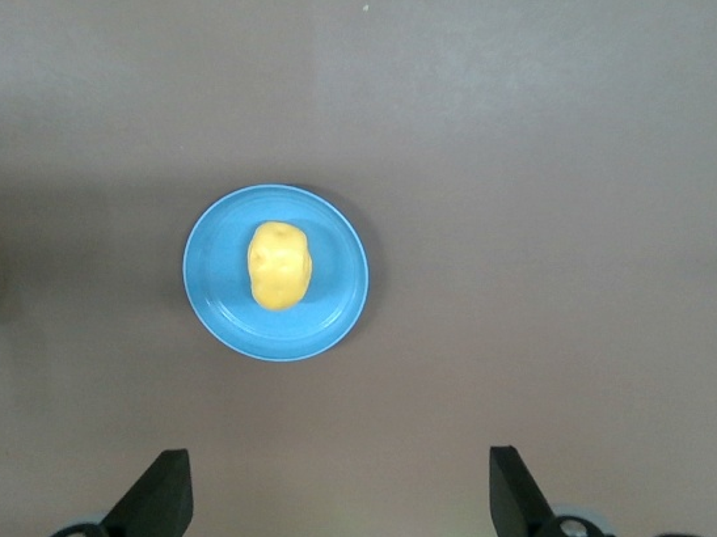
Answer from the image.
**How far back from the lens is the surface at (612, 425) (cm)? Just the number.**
60.8

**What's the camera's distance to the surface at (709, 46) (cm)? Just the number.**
48.2

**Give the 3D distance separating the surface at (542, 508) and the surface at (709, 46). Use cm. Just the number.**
54.9

